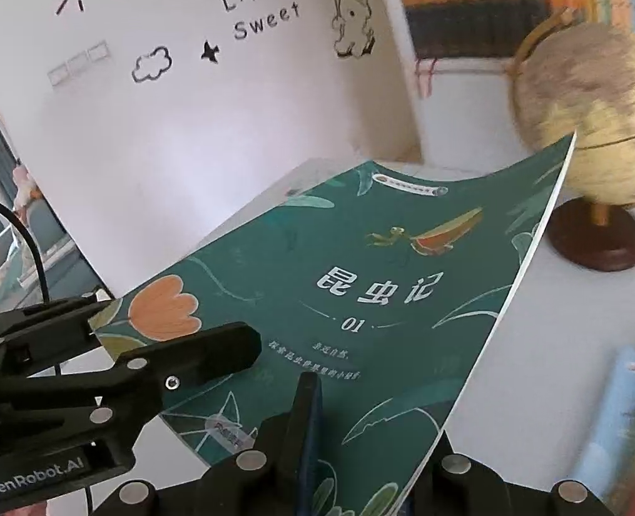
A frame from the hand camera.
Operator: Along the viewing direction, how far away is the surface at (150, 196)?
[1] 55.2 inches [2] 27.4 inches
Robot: 1
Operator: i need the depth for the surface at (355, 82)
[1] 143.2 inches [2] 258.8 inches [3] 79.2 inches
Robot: 3
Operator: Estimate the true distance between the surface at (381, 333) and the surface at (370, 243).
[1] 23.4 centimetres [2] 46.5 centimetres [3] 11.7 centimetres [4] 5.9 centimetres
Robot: 4
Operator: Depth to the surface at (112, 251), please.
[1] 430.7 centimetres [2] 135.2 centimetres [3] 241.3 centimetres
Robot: 2
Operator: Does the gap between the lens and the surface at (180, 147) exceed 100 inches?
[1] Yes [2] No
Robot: 2
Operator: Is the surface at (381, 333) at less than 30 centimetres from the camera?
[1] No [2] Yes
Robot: 2
